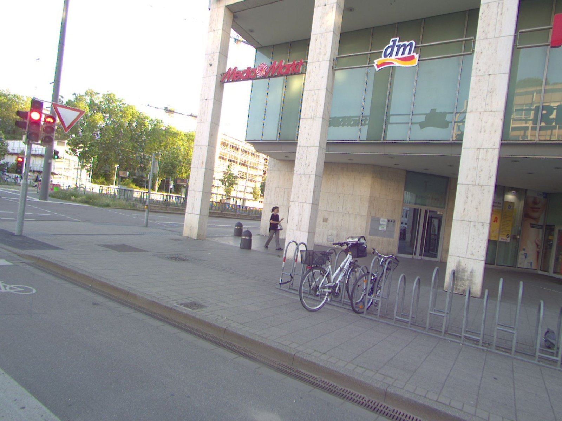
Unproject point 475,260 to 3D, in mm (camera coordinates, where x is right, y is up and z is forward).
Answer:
(4949, -1234, 8587)

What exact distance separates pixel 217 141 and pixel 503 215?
14745 mm

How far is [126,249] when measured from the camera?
32.7ft

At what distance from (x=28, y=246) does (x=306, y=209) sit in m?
7.53

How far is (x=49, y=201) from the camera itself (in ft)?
76.9

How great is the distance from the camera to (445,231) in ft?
56.1

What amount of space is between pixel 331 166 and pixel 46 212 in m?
14.3

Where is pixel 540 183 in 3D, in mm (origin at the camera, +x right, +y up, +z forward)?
(11769, 1175, 15303)

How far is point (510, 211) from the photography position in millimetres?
17529

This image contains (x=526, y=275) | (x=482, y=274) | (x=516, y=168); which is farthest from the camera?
(x=526, y=275)

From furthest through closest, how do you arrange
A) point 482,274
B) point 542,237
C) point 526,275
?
point 542,237
point 526,275
point 482,274

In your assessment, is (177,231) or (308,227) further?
(177,231)

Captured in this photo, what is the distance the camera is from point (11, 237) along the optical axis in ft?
31.1

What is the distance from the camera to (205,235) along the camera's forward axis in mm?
14499

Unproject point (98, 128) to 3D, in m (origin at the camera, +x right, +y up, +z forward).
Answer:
(-37.50, 16.09, 73.15)

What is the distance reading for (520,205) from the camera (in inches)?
767

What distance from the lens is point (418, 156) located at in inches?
530

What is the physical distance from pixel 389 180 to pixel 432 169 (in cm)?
205

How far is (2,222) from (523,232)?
2300 centimetres

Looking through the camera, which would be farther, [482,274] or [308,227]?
[308,227]

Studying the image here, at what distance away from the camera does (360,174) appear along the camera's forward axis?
16942 millimetres

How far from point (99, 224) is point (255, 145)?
806 centimetres

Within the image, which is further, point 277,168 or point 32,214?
point 277,168
